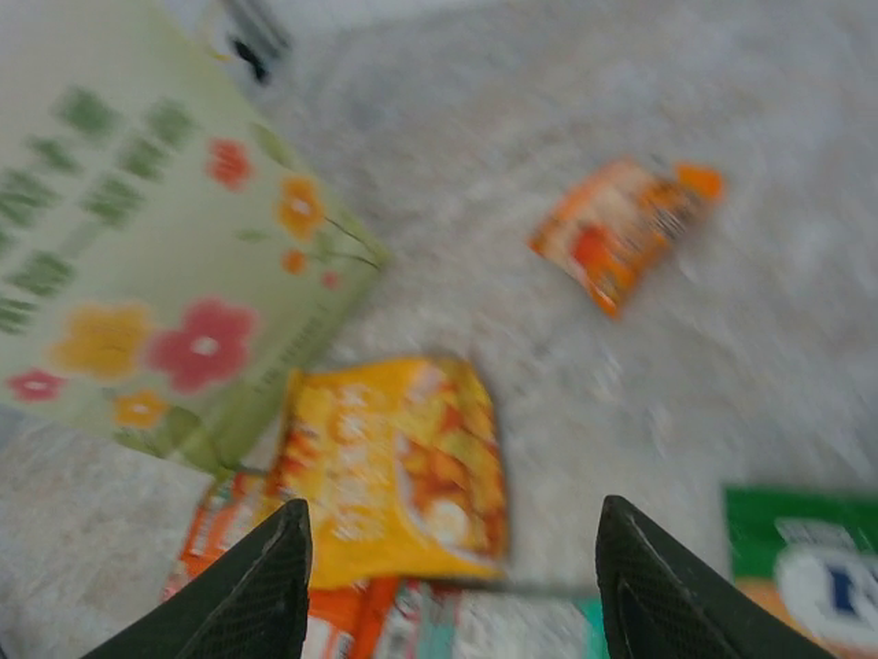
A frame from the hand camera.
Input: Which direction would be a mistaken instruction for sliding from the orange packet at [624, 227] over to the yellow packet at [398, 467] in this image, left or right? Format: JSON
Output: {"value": "right"}
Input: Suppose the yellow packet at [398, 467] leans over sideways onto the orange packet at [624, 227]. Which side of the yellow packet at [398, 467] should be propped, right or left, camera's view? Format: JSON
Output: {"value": "right"}
